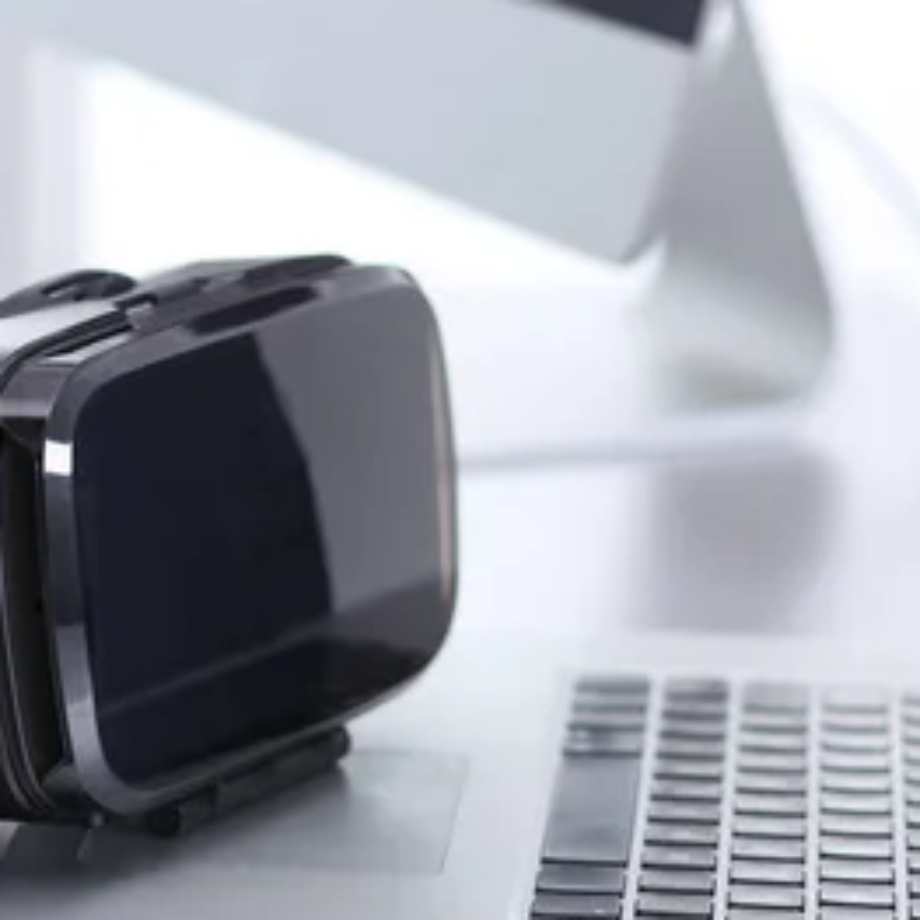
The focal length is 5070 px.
Input: camera to the laptop keyboard located at 792,851 distance pls
A: 0.26 meters B: 0.56 meters C: 1.18 meters D: 0.12 meters
Output: C
Input: In this picture, how far from the camera is the monitor stand located at 662,313?
A: 0.20 meters B: 1.81 meters C: 0.41 meters D: 0.86 meters
Output: B
